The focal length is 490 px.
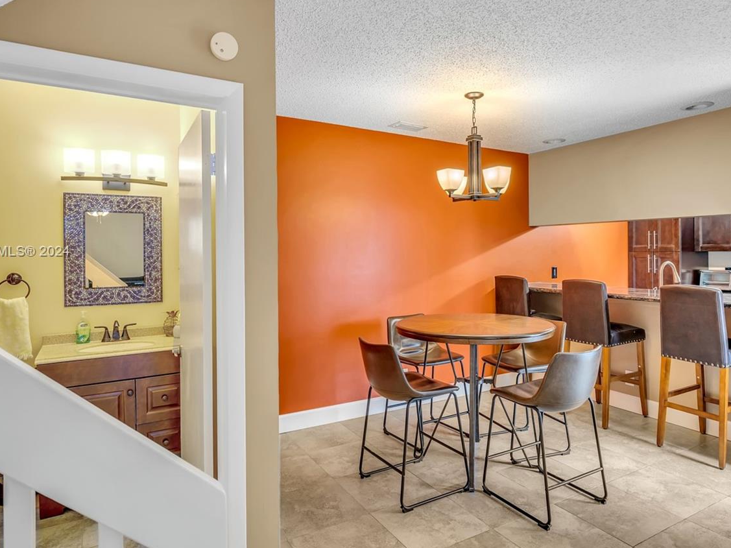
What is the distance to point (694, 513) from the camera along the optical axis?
2.54m

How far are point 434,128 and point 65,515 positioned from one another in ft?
11.6

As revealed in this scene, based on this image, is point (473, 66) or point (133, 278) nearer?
point (473, 66)

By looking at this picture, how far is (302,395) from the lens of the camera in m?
3.87

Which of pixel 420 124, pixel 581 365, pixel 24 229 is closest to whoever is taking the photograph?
pixel 581 365

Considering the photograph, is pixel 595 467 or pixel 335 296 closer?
pixel 595 467

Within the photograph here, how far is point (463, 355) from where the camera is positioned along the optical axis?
4655 millimetres

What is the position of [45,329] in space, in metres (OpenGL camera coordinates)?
(-1.92, -0.33, -3.05)

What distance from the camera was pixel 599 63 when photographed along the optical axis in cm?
261

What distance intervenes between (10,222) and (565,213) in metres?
4.35

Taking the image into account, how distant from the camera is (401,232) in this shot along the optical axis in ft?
14.0

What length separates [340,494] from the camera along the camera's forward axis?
2829 mm

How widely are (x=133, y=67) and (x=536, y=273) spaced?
4.36 meters

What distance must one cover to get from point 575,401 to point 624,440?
1.39 meters

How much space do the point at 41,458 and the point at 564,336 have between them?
11.4 ft

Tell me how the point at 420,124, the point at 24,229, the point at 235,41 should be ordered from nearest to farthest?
1. the point at 235,41
2. the point at 24,229
3. the point at 420,124

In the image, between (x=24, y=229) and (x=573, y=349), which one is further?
(x=573, y=349)

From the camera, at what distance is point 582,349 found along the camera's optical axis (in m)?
4.54

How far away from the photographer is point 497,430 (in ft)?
12.2

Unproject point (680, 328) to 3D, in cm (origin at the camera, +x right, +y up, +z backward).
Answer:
(205, -35, -316)

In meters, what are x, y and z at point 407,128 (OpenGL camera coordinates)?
(0.36, 1.22, -4.05)

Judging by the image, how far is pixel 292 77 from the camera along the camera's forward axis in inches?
115

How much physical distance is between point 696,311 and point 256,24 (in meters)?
3.01
